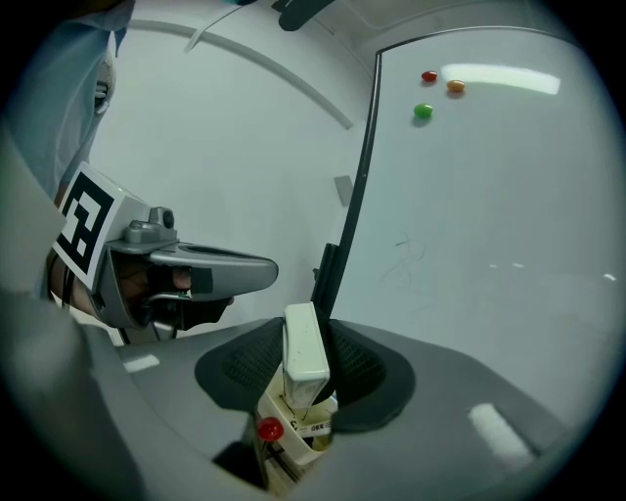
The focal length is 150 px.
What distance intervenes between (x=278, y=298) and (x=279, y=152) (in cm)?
87.0

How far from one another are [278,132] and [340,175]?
1.635 ft

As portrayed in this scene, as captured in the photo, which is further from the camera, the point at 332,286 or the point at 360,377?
the point at 332,286

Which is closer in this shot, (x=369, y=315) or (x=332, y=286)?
(x=369, y=315)

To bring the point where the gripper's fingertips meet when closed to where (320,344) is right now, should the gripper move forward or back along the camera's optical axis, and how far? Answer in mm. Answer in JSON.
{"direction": "back", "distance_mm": 18}

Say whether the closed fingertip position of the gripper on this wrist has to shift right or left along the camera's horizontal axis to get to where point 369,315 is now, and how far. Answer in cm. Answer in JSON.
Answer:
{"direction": "right", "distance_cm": 7.9}

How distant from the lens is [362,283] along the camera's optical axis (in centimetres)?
18.4

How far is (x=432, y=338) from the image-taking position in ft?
0.370

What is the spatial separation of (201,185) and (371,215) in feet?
2.393

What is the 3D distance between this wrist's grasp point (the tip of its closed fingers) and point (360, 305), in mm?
104

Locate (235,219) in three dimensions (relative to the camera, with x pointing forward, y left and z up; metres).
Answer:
(0.672, 0.378, 0.139)

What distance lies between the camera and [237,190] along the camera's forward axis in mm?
651

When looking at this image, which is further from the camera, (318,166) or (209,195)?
(318,166)

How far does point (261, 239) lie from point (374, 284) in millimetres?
697

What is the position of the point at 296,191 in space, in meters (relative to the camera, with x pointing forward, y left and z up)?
(0.840, 0.090, 0.336)

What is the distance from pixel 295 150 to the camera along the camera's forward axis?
0.786 meters

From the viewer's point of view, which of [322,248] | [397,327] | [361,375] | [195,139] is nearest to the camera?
[361,375]

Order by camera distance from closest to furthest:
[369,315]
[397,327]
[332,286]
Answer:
[397,327]
[369,315]
[332,286]

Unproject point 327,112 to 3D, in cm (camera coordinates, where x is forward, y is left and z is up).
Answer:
(85.1, -11.0, 99.4)

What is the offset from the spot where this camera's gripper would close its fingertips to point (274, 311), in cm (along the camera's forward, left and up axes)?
(77.9, 23.4, -35.4)

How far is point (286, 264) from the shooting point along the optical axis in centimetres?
88.0

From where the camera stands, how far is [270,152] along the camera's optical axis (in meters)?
0.704

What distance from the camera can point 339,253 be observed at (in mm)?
215

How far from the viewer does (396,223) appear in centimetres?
16.3

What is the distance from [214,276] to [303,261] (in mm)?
863

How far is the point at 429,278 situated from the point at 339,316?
0.419 feet

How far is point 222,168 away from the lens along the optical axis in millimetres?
590
